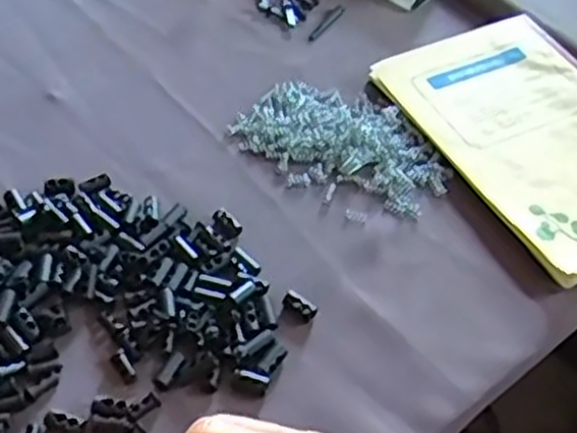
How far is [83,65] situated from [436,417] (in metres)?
0.339

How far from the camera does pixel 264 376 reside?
1.295 feet

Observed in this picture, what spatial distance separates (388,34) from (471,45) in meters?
0.067

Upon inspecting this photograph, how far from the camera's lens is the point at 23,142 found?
0.496 m

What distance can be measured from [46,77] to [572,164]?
14.16 inches

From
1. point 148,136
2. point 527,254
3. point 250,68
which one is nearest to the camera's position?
point 527,254

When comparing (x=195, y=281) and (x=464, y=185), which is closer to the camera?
(x=195, y=281)

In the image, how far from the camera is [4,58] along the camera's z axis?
55.2 centimetres

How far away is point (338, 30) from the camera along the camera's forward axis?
60.8 cm

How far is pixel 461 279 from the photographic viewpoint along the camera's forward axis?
1.485 feet

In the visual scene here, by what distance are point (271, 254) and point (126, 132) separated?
0.453ft

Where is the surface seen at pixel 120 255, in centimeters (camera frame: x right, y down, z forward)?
(-9.2, 2.1, 43.3)

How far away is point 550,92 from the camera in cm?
55.6

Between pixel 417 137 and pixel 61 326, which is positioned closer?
pixel 61 326

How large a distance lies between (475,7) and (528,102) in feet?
0.443

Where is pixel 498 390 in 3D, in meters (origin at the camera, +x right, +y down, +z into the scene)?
(0.105, 0.087, 0.404)

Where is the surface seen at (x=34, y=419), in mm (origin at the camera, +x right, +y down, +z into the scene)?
(-118, 94, 371)

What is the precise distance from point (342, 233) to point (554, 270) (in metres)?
0.121

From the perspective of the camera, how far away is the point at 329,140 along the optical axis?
1.675 ft

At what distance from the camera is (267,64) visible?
0.574m

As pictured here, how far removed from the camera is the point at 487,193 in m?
0.485

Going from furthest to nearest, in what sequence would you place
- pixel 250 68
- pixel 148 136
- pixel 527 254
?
pixel 250 68, pixel 148 136, pixel 527 254
